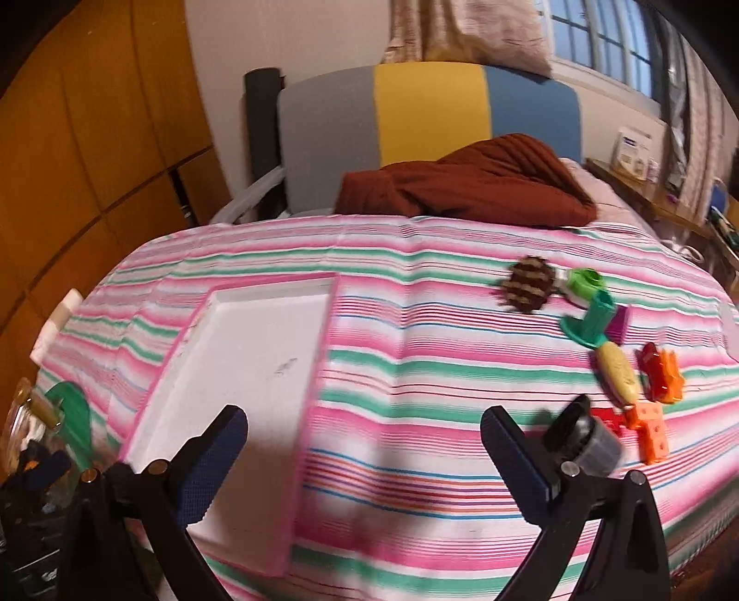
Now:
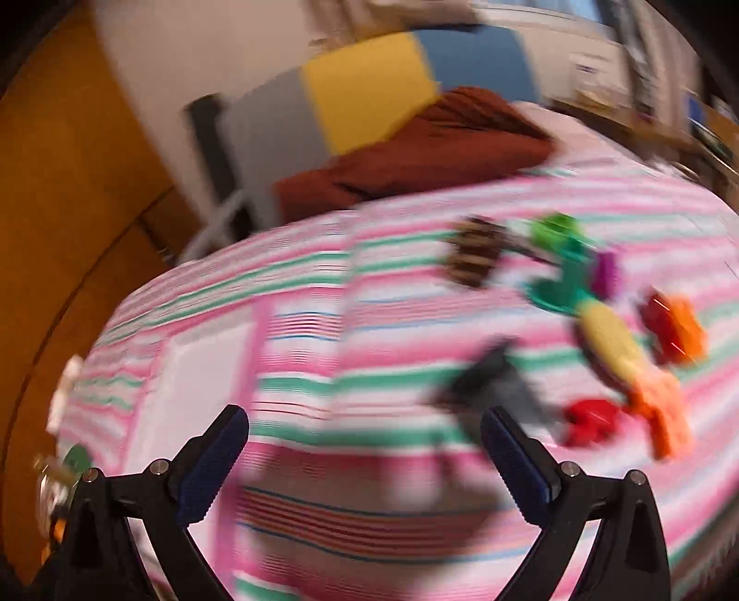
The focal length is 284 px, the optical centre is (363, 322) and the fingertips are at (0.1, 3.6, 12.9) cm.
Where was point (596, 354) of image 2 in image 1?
[609, 379]
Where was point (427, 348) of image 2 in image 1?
[484, 351]
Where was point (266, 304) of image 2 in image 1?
[334, 283]
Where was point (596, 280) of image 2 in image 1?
[611, 327]
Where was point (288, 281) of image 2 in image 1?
[358, 267]
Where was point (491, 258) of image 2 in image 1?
[544, 292]
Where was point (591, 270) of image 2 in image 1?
[609, 319]
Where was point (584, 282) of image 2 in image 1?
[603, 326]
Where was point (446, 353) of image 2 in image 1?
[501, 357]
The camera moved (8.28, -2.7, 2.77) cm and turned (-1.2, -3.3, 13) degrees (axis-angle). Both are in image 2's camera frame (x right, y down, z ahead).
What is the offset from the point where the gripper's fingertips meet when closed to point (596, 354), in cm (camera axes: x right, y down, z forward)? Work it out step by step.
In image 1: (609, 379)
Lens distortion: too large to triangulate
Depth by eye ≈ 14.9 cm
Right of the camera ≈ 16.4 cm
Down from the camera ≈ 2.2 cm
Offset = (right, down, depth) - fingertips = (16.4, 2.2, 14.9) - (0.1, 3.6, 12.9) = (16.3, -1.4, 2.0) cm
Would the fingertips close on that exact spot? no
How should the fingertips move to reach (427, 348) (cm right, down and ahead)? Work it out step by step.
In image 1: (484, 351)
Lens distortion: too large to triangulate
Depth by eye ≈ 21.4 cm
Right of the camera = (x - centre x) · depth / focal length = (427 - 363) · 21.4 / 284 = 4.8 cm
Down from the camera = (y - centre y) · depth / focal length = (348 - 322) · 21.4 / 284 = 2.0 cm
Offset = (right, down, depth) - fingertips = (4.8, 2.0, 21.4) - (0.1, 3.6, 12.9) = (4.7, -1.6, 8.5) cm
Would the fingertips close on that exact spot? no
